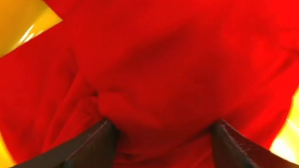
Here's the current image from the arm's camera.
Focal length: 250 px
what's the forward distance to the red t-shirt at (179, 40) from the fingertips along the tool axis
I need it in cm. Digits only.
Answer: 2.3
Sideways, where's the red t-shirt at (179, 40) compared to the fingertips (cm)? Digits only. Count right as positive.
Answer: +0.9
